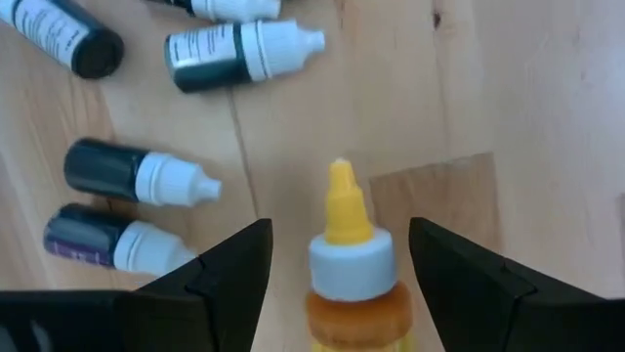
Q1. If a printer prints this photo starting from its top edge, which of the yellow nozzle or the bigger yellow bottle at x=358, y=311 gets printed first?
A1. the yellow nozzle

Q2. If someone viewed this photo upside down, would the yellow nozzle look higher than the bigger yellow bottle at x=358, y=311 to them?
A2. no

